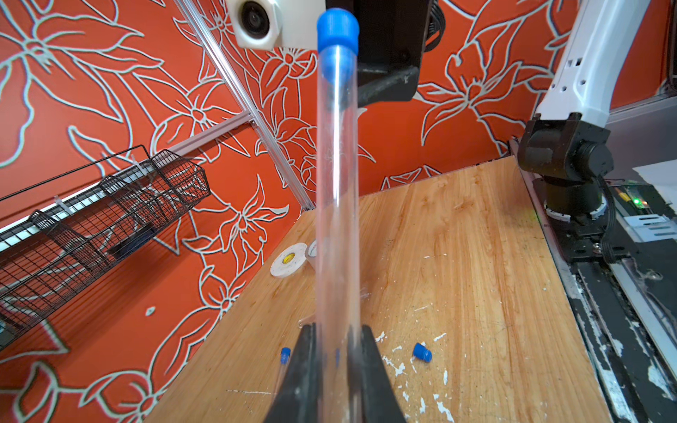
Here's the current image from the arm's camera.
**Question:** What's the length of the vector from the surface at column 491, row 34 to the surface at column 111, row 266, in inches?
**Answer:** 34.3 in.

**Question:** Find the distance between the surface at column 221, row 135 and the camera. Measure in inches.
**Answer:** 29.1 in.

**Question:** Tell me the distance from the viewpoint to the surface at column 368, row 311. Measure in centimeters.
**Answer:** 41.3 cm.

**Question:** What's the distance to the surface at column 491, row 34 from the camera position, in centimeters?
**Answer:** 52.8 cm.

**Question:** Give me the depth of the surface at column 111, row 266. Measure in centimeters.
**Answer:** 41.1 cm.

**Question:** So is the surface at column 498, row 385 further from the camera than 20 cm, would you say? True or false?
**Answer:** True.

